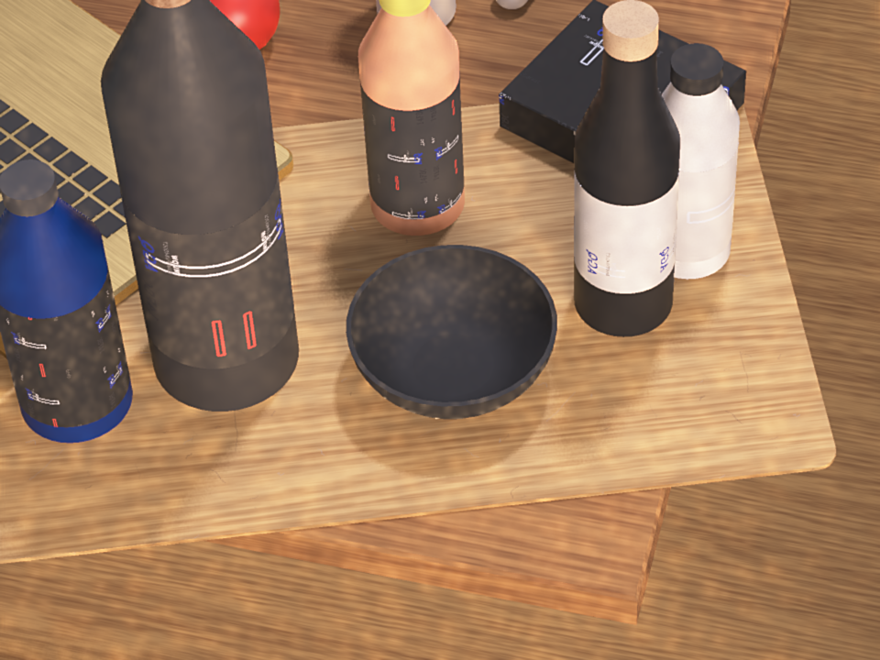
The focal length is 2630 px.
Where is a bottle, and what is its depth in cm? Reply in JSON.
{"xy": [626, 184], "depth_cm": 147.4}
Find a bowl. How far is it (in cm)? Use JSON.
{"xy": [452, 330], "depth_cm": 157.8}
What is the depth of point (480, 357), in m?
1.564
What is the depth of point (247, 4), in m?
1.705
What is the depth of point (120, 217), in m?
1.637
